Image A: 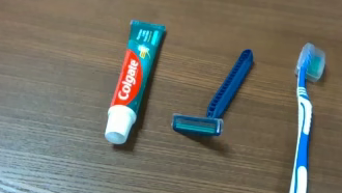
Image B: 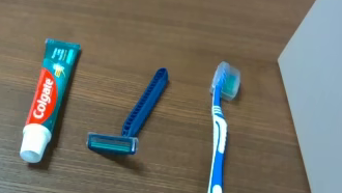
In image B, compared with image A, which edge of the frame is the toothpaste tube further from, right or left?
Right.
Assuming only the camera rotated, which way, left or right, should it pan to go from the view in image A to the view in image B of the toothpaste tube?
Right.
